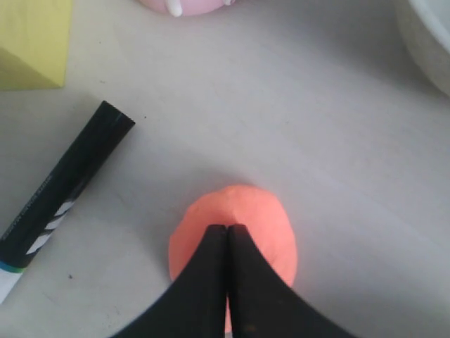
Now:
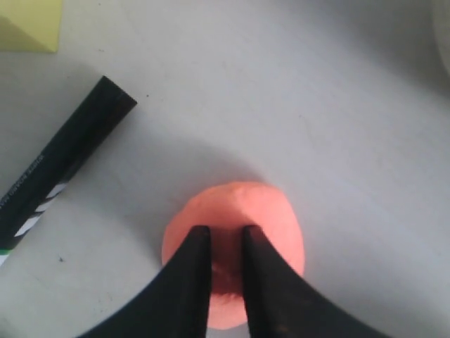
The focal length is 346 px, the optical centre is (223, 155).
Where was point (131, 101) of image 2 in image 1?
[130, 122]
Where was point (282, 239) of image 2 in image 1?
[276, 236]
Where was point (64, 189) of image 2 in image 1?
[72, 207]
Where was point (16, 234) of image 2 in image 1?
[28, 252]
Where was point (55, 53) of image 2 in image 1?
[62, 87]
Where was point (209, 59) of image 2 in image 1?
[198, 80]
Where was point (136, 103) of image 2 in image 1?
[134, 123]
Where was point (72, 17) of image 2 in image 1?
[76, 56]
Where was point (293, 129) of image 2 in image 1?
[280, 135]
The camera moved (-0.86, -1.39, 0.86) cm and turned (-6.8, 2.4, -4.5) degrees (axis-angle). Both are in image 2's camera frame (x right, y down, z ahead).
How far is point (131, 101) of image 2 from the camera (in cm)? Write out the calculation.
Same point in image 1: (130, 122)
Lens distortion: small
With the camera's turn undone = (130, 122) rotated by (6.8, -2.4, 4.5) degrees = (117, 71)
Disparity in y = 71 − 101 = -30 px
Pixels from centre = 71 − 155 = -84 px
Depth = (focal length × move down − pixels from centre × move ahead) ÷ disparity = (346 × (-1.39) − (-84) × 0.86) ÷ (-30) = (-480.94 − (-72.24)) ÷ (-30) = -408.7 ÷ (-30) = 13.6 cm
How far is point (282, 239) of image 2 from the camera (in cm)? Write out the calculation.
Same point in image 1: (276, 236)
Lens distortion: small
With the camera's turn undone = (276, 236) rotated by (6.8, -2.4, 4.5) degrees = (256, 197)
Disparity in y = 197 − 239 = -42 px
Pixels from centre = 197 − 155 = 42 px
Depth = (focal length × move down − pixels from centre × move ahead) ÷ disparity = (346 × (-1.39) − 42 × 0.86) ÷ (-42) = (-480.94 − 36.12) ÷ (-42) = -517.06 ÷ (-42) = 12.3 cm
